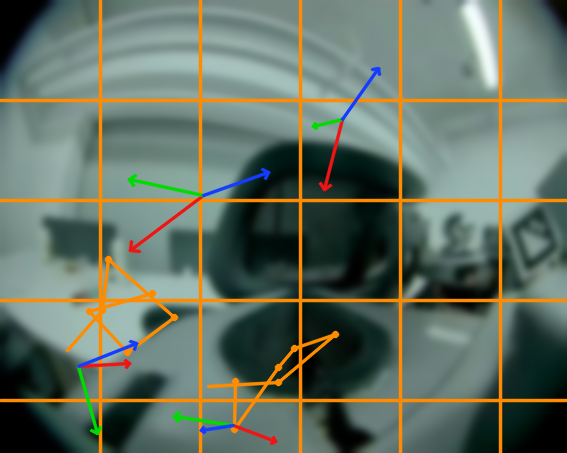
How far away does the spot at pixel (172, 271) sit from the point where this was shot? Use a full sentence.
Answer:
Relative to the camera, the spot at pixel (172, 271) sits at a depth of 653 mm.
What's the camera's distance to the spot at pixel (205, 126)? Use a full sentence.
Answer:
The spot at pixel (205, 126) appears at a camera distance of 866 mm.
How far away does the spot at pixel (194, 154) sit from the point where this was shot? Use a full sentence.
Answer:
In camera coordinates, the spot at pixel (194, 154) has a depth of 873 mm.
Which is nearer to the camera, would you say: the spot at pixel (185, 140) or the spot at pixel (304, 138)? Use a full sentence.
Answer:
For the spot at pixel (185, 140) versus the spot at pixel (304, 138), closer to the camera is the spot at pixel (185, 140).
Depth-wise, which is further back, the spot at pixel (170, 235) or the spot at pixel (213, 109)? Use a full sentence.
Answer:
Between the spot at pixel (170, 235) and the spot at pixel (213, 109), the greater distance from the camera belongs to the spot at pixel (213, 109).
